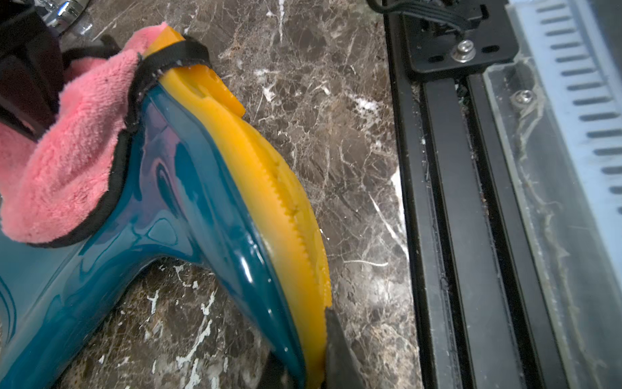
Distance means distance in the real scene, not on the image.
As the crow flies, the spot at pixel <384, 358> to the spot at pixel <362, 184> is 4 in.
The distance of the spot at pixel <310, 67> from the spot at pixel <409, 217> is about 6 in.
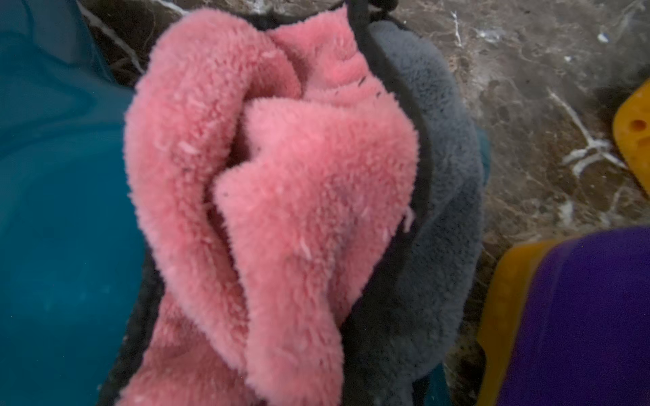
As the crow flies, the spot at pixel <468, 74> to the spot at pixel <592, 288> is 5 in.
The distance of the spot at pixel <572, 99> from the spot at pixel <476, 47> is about 3 in.
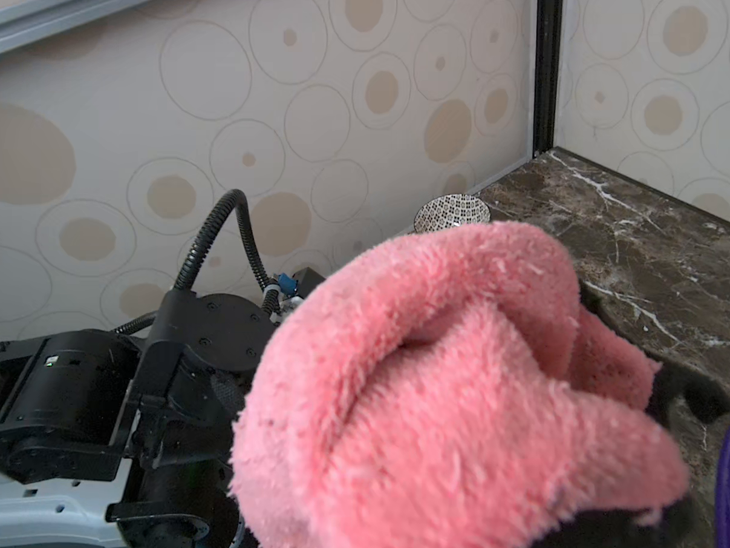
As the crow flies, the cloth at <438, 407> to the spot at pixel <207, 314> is 9 in.
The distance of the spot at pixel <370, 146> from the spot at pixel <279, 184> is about 6 in.
